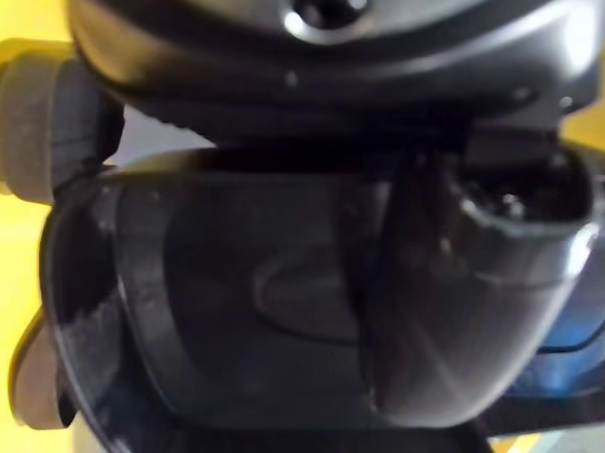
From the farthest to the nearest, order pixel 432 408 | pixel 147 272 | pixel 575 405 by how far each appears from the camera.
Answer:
pixel 575 405 > pixel 147 272 > pixel 432 408

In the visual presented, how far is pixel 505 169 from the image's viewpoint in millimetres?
44

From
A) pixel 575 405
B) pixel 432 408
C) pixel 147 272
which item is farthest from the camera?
pixel 575 405

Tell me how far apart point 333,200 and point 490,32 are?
0.04 metres

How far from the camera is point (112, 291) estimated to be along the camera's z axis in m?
0.10

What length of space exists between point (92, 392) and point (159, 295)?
35 mm

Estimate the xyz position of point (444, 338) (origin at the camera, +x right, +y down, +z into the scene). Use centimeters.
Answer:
(2.8, 2.2, 5.9)

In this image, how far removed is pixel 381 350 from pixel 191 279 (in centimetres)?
5.9

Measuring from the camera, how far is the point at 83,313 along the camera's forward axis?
0.09 metres

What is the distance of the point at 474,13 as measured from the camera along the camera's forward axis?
0.139 ft

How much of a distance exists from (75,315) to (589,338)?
18.7 cm

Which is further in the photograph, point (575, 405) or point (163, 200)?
point (575, 405)

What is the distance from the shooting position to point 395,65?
0.04 meters

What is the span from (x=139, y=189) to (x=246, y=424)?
0.10 m

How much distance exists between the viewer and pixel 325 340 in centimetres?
10.1

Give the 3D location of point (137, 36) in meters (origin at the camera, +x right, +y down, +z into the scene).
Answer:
(-0.023, -0.026, 0.044)

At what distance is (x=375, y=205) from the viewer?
7.0cm

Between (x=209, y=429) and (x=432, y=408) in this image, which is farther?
(x=209, y=429)

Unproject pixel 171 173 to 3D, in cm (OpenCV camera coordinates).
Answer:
(-3.0, -1.2, 7.3)

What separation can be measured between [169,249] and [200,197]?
24 millimetres

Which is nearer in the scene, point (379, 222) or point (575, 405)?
point (379, 222)

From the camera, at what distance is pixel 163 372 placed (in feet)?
0.36

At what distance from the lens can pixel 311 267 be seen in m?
0.09
